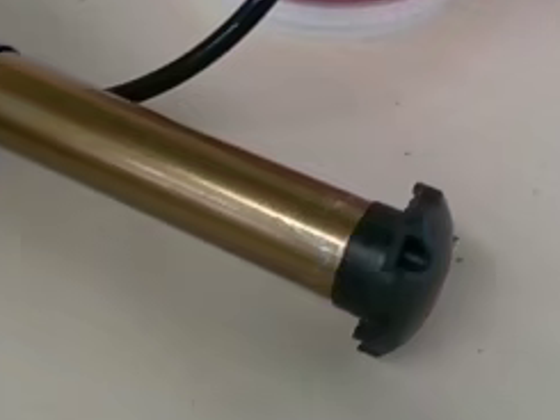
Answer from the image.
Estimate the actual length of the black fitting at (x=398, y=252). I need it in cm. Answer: 4.5 cm
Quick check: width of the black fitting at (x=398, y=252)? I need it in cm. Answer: 2.6 cm
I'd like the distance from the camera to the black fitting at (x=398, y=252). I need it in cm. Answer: 22.0 cm
